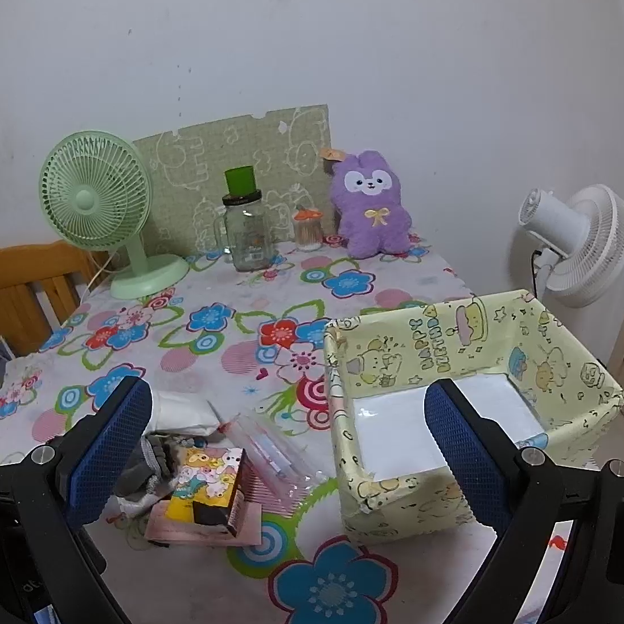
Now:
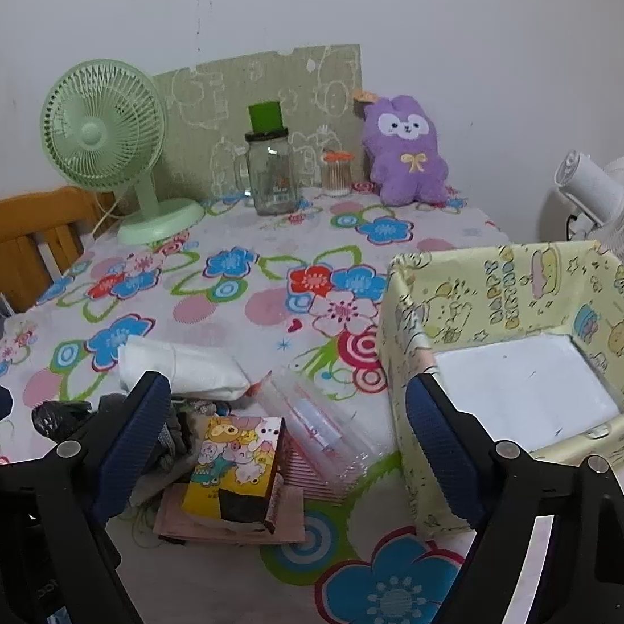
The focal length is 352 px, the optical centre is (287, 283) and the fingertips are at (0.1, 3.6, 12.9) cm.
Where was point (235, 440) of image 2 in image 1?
[206, 465]
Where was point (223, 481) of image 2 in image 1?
[196, 496]
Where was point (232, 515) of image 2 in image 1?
[202, 520]
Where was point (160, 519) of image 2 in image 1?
[150, 527]
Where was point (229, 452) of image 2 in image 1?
[202, 474]
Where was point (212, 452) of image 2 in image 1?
[188, 474]
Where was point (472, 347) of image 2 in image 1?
[408, 389]
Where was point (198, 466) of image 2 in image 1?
[179, 485]
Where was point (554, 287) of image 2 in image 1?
[482, 335]
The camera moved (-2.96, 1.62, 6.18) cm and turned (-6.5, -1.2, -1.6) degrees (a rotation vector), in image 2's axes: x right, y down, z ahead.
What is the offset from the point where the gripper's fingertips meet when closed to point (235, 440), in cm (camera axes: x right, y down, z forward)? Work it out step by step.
Match in image 1: (206, 465)
Lens distortion: too large to triangulate
Depth ≈ 19.5 cm
Right of the camera ≈ -3.1 cm
Down from the camera ≈ 9.4 cm
From the fingertips = (right, down, depth) - fingertips = (-3.1, 9.4, 19.5) - (0.1, 3.6, 12.9) = (-3.2, 5.8, 6.6) cm
Between the fingers? no
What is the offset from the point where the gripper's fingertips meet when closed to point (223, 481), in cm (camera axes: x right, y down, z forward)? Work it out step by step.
Match in image 1: (196, 496)
Lens distortion: too large to triangulate
Depth ≈ 16.9 cm
Right of the camera ≈ -3.5 cm
Down from the camera ≈ 10.9 cm
From the fingertips = (right, down, depth) - fingertips = (-3.5, 10.9, 16.9) - (0.1, 3.6, 12.9) = (-3.6, 7.3, 4.0) cm
Between the fingers? no
